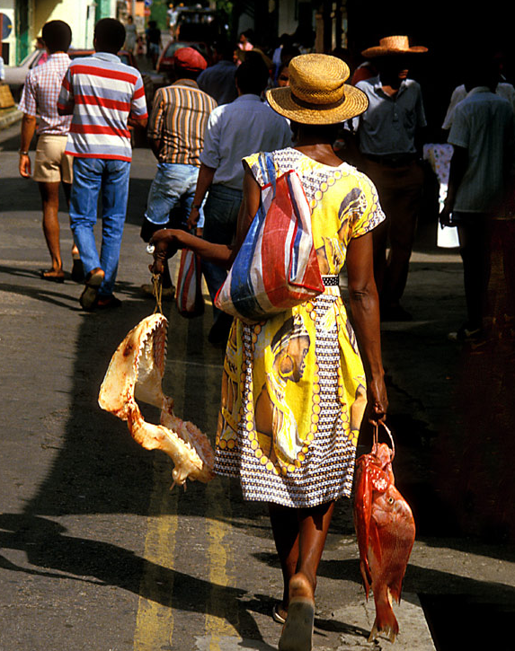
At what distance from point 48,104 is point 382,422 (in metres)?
10.2

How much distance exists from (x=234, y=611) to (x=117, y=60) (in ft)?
28.8

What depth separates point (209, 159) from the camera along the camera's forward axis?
1324 cm

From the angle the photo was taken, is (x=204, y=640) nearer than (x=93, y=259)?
Yes

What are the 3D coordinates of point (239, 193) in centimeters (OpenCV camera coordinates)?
(-12, -90, 1333)

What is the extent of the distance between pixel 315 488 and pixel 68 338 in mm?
7992

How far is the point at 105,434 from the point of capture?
35.5ft

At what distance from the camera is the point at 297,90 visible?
21.9 feet

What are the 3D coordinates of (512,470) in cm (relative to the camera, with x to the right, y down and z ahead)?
(109, 62, 835)

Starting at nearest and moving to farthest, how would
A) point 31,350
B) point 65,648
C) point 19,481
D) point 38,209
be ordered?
point 65,648
point 19,481
point 31,350
point 38,209

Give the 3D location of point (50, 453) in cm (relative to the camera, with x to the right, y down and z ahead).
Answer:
(-108, 66, 1014)

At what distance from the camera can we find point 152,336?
24.3ft

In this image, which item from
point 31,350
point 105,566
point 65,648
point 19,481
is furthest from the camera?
point 31,350

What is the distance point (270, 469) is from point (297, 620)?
54cm

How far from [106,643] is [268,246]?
4.86 feet

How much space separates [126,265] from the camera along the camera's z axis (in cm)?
1970

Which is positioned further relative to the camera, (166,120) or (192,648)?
(166,120)

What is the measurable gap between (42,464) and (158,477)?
592 millimetres

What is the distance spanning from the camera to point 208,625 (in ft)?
22.8

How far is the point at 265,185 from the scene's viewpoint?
6.51 m

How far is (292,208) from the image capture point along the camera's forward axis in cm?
630

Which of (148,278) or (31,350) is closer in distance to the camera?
(31,350)

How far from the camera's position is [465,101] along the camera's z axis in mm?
14499
